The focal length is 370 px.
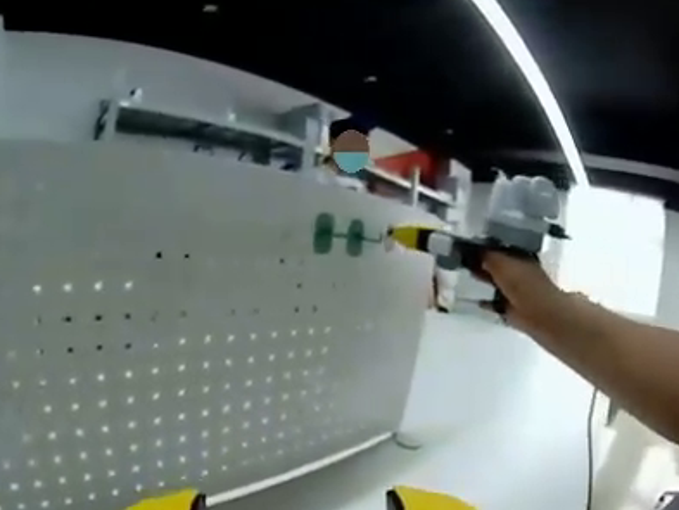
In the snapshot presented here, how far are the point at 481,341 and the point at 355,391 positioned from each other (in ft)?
3.692

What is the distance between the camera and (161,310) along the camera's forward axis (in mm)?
284

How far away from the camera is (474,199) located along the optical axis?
5.208 m

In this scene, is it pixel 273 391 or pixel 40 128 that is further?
pixel 40 128

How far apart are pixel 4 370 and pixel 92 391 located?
0.082m

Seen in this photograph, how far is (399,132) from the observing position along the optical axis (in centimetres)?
439.0

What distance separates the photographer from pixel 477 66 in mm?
2840

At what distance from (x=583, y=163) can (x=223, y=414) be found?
5141 millimetres

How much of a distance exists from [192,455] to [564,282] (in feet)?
17.599

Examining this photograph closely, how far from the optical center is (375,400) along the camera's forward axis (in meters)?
0.519

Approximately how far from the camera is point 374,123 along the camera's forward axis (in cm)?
419.9

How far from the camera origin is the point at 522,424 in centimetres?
66.0

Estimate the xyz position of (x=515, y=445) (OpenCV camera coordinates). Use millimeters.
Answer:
(344, 332, 564)

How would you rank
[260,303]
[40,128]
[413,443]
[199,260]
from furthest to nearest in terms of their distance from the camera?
[40,128] → [413,443] → [260,303] → [199,260]

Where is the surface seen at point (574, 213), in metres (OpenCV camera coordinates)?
(3.435, -0.756, 4.564)

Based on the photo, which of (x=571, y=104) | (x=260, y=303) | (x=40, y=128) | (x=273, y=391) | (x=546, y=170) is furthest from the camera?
(x=546, y=170)

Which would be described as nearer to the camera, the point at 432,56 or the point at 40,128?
the point at 40,128

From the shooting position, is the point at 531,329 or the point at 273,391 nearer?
the point at 531,329

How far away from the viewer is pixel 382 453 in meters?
0.508

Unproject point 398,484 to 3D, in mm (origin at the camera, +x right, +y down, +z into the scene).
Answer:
(91, 308, 428)

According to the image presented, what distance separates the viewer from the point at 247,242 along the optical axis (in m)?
0.339

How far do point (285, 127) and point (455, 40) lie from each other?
1.695m

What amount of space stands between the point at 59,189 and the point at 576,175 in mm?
5446
